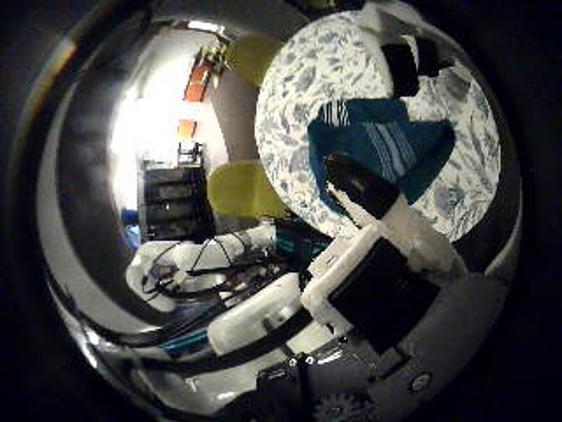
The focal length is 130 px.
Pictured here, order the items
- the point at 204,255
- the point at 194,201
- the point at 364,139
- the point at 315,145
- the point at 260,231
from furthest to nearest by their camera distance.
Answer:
1. the point at 194,201
2. the point at 260,231
3. the point at 204,255
4. the point at 315,145
5. the point at 364,139

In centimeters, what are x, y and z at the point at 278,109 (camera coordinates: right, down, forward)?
(-0.3, -38.1, 45.0)

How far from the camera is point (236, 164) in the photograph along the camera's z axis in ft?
3.25

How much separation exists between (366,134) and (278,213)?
1.03 m

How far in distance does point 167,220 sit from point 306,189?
3.78m

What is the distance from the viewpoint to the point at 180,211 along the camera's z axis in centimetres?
304.2

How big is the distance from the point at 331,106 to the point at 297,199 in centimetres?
30.4

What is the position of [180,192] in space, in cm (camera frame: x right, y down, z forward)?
(-267.9, -40.5, 309.0)

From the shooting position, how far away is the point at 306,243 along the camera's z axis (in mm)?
520

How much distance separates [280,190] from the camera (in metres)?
0.50

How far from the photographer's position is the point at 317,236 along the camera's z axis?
48.2cm

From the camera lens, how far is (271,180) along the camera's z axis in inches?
20.89

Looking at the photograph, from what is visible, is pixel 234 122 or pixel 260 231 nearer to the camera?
pixel 260 231

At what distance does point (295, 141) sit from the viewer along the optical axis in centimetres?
42.0

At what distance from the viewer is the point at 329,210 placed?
369mm

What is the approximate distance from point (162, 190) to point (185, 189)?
637mm

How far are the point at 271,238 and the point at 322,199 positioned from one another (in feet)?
1.19

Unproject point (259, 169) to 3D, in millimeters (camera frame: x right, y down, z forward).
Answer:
(-172, -325, 1120)

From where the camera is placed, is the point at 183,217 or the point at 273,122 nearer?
the point at 273,122

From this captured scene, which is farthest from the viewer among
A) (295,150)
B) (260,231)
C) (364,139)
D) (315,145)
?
(260,231)

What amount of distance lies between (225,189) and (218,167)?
0.18 m

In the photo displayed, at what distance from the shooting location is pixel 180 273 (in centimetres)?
25.4
